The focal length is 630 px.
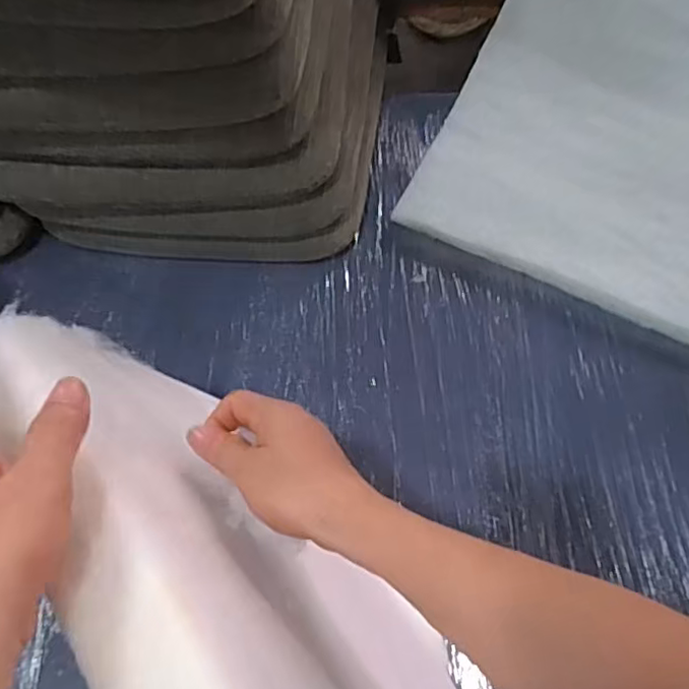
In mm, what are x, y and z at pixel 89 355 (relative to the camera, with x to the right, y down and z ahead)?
(-187, 9, 500)

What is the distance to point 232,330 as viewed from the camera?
0.853 m

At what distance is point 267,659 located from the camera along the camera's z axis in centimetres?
35.5

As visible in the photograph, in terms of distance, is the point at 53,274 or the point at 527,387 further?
the point at 53,274

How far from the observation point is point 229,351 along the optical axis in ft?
2.764

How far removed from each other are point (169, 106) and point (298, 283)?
0.287m

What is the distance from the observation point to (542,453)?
0.718 m

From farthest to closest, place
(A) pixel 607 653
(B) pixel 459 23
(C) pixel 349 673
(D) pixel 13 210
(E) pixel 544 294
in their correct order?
(B) pixel 459 23 → (D) pixel 13 210 → (E) pixel 544 294 → (C) pixel 349 673 → (A) pixel 607 653

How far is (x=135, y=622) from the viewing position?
12.98 inches

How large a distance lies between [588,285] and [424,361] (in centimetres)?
23.7

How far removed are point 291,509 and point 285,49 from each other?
445 mm

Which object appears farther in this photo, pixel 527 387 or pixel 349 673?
pixel 527 387

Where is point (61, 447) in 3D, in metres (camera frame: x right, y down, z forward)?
(-0.141, 0.053, 0.338)

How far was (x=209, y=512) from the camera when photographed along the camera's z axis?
430mm

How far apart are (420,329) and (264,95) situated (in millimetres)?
330

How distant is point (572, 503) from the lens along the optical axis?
2.251 ft

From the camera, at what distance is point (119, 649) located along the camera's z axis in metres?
0.328

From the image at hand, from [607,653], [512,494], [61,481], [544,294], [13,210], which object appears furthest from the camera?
[13,210]

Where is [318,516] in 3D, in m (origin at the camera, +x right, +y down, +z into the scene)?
(-0.015, 0.106, 0.387)

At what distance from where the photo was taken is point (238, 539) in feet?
1.404

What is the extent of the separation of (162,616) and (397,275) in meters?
0.591

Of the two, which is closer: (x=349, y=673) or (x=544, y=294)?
(x=349, y=673)

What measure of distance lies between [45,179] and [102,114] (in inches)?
6.28
